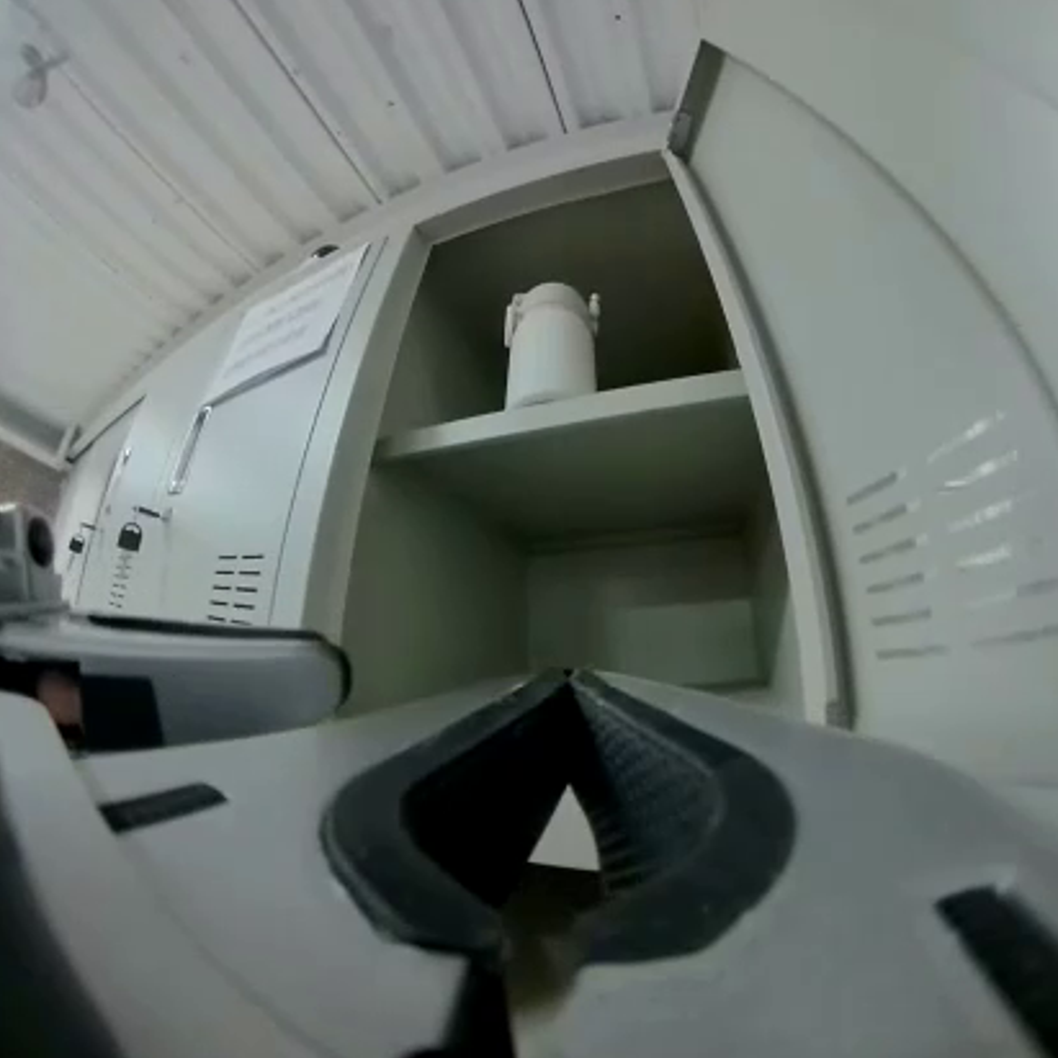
Prompt: What would you say the width of the cup at pixel [549, 346] is? (Unit: millimetres)
Response: 71

Prompt: For this image, determine the depth of the cup at pixel [549, 346]. (Unit: millimetres)
Response: 278

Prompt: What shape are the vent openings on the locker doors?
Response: They are thin, narrow slots.

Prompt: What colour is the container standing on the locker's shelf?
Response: The container is white.

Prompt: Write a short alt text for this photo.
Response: A gripper in front of an open locker with a white container on its upper shelf.

